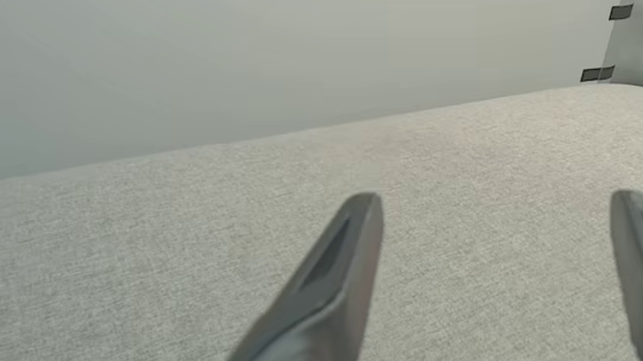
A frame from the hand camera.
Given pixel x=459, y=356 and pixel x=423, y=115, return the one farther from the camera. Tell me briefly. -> As for pixel x=459, y=356 and pixel x=423, y=115, the farther away is pixel x=423, y=115.
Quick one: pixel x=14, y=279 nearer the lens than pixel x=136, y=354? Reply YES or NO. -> NO
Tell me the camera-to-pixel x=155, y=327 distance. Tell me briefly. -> Seen from the camera, pixel x=155, y=327 lies at a depth of 10.5 inches.
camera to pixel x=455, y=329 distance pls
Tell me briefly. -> Pixel x=455, y=329 sits 10.1 inches from the camera.
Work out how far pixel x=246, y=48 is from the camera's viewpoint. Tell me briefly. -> Pixel x=246, y=48 has a depth from the camera of 24.4 inches.
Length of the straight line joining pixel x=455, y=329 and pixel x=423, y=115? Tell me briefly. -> Straight-line distance, pixel x=455, y=329 to pixel x=423, y=115: 10.1 inches.
